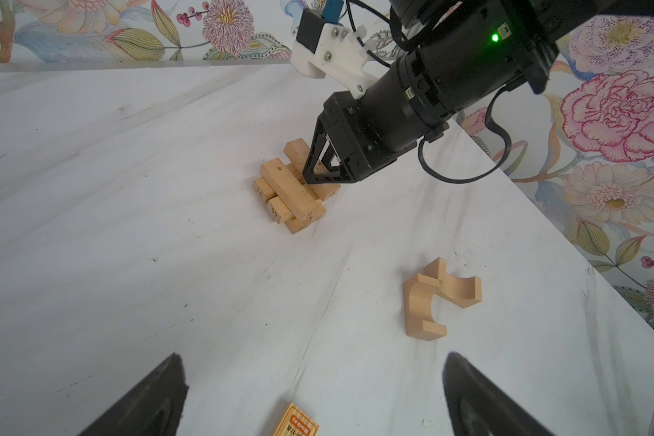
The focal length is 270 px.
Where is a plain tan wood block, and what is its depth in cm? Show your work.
Pixel: (291, 191)
Edge pixels: (266, 162), (312, 215)
Size in pixels = √((312 − 266)² + (215 − 162)²) = 70 px
Actual size ≈ 7.8 cm
Distance from the camera = focal length × actual size / size in pixels = 270 × 7.8 / 70 = 30.1 cm
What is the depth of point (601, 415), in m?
0.315
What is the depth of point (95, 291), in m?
0.227
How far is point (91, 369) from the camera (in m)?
0.201
